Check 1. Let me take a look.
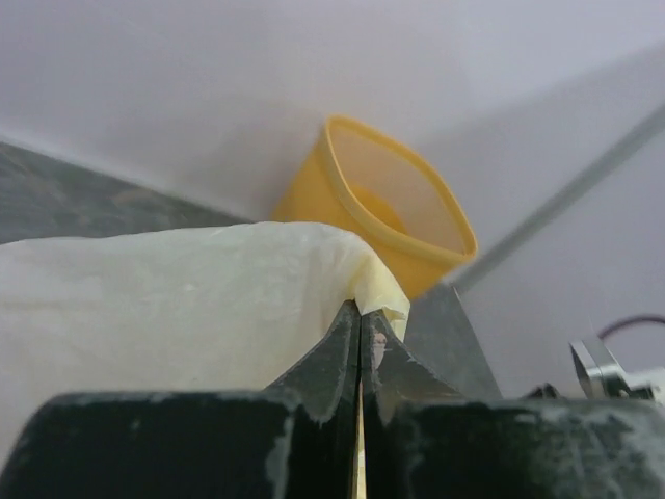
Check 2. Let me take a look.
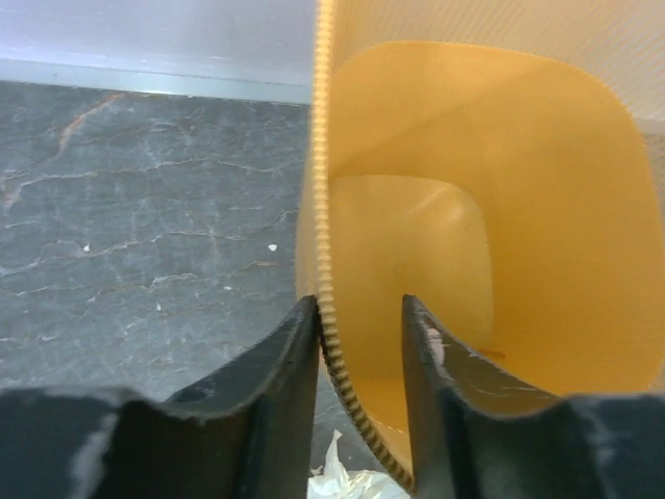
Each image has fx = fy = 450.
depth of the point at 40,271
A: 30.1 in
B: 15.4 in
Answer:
B
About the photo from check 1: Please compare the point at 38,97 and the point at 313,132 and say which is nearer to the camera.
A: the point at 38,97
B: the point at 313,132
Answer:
A
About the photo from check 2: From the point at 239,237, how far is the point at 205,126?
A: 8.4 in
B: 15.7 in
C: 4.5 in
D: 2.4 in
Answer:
C
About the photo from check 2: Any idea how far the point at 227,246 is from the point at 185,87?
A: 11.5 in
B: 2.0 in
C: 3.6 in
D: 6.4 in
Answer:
D
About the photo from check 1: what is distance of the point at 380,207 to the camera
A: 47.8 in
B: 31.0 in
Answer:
B
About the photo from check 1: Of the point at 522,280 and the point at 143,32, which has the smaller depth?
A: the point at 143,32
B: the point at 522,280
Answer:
A
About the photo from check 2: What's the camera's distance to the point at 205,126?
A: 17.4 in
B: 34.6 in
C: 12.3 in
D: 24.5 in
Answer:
A
